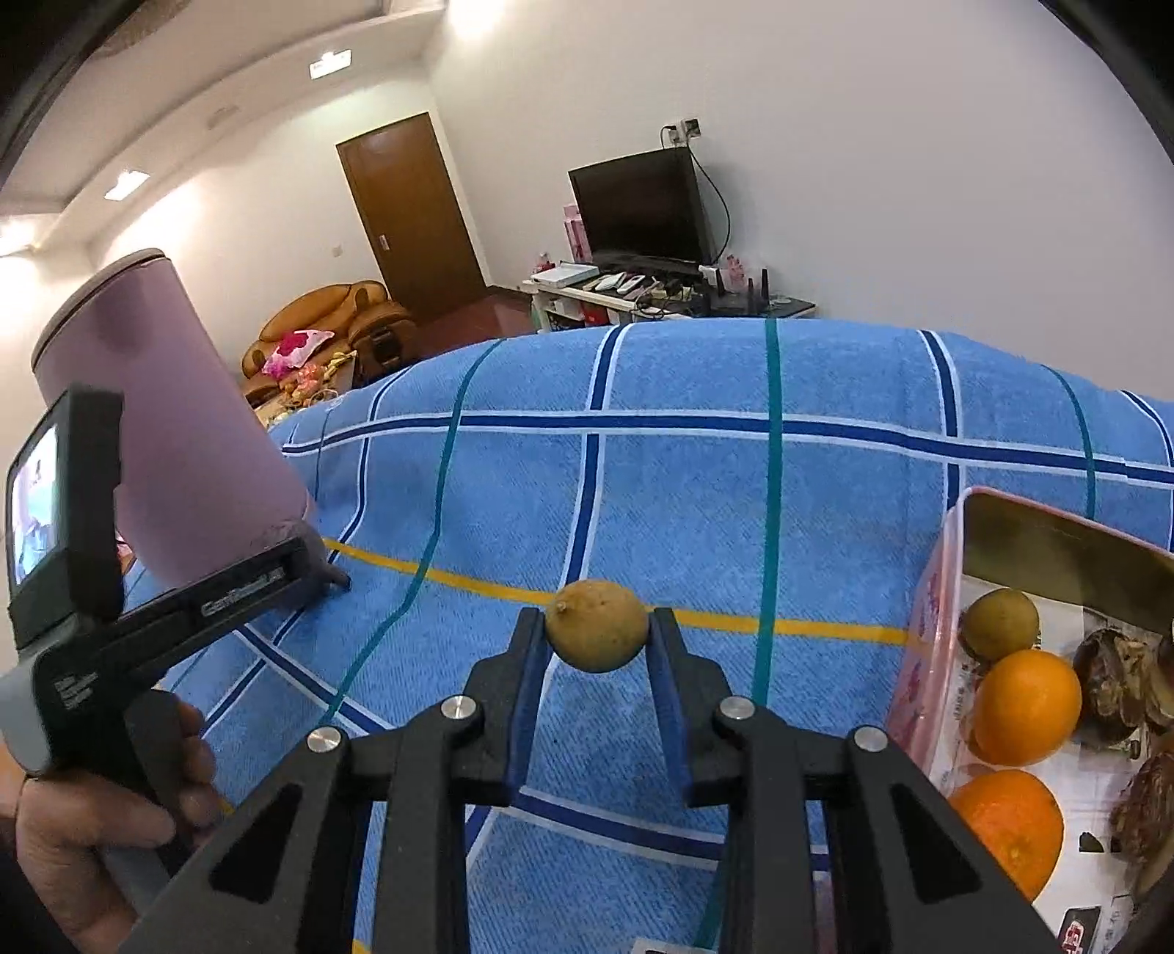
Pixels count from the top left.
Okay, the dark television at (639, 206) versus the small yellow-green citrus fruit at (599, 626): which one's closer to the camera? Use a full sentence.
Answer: For the dark television at (639, 206) versus the small yellow-green citrus fruit at (599, 626), closer to the camera is the small yellow-green citrus fruit.
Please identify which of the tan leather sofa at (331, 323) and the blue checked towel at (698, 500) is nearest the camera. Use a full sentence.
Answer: In this photo, of the tan leather sofa at (331, 323) and the blue checked towel at (698, 500), the one closer to the camera is the blue checked towel.
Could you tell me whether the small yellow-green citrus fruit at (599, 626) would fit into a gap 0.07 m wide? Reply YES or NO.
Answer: YES
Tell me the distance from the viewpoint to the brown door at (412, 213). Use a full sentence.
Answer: From the look of it, the brown door at (412, 213) is 3.3 m from the camera.
